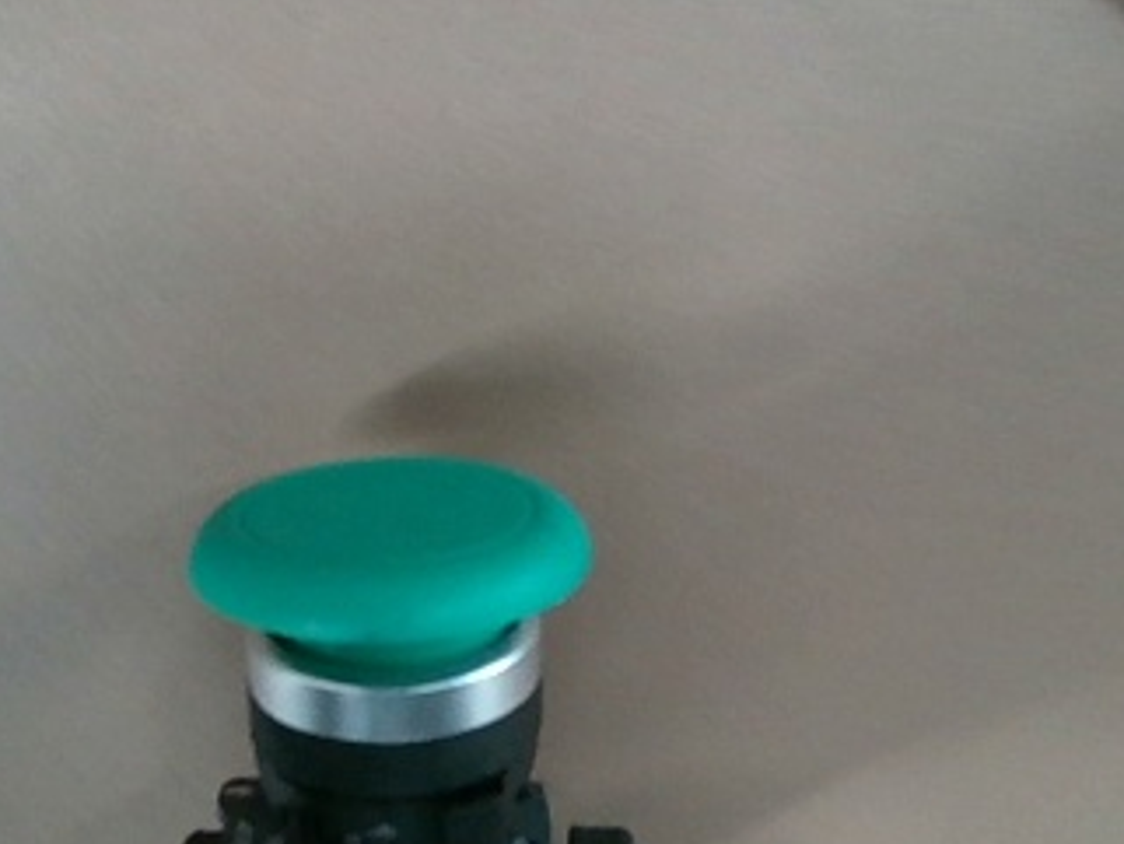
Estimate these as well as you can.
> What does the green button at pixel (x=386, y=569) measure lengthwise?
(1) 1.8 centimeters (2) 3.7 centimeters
(2) 3.7 centimeters
